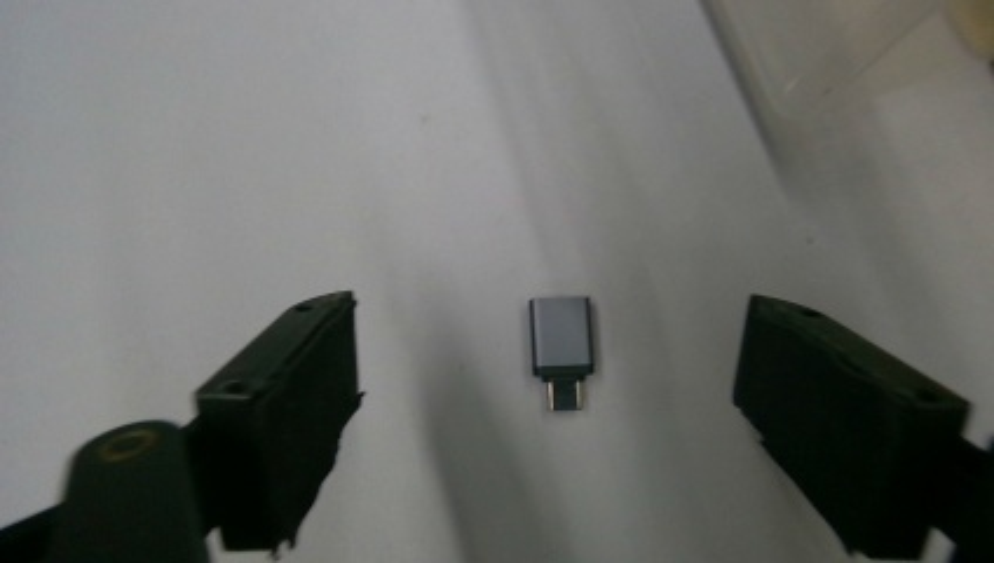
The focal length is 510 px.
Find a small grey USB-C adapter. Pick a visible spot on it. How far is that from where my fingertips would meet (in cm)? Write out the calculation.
Where the fingertips would meet: at (536, 311), depth ≈ 11.2 cm
Small grey USB-C adapter: at (561, 320), depth ≈ 12.1 cm
Ahead = object depth - fingertip depth = 12.1 - 11.2 = 0.9 cm
Right of the fingertips ≈ 0.7 cm
Down from the fingertips ≈ 0.3 cm
Straight-line distance = sqrt(ahead^2 + right^2 + down^2) = sqrt(0.9^2 + 0.7^2 + 0.3^2) = 1.2 cm
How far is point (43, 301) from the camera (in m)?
0.132
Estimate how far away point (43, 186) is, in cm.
13.8
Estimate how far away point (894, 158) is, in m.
0.131
